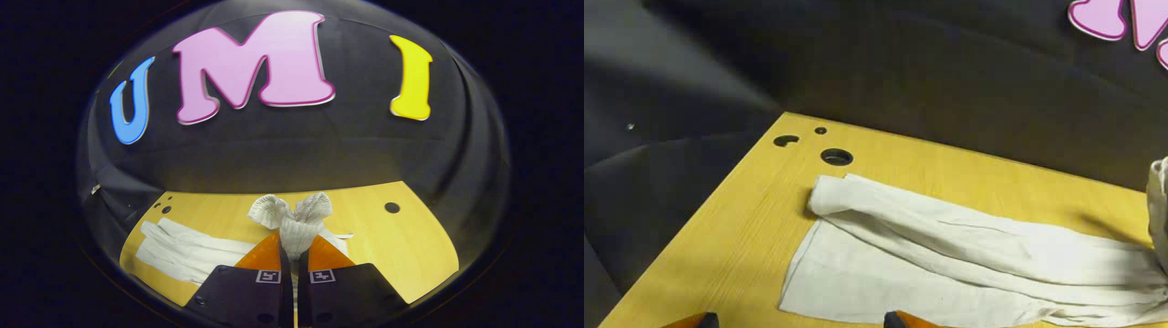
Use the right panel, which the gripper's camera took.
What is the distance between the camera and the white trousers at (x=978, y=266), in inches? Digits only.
15.6

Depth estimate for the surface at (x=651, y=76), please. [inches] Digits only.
20.0

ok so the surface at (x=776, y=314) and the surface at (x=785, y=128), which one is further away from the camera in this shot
surface at (x=785, y=128)

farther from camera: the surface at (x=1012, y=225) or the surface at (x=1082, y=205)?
surface at (x=1082, y=205)

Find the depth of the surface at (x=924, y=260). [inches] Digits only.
15.3

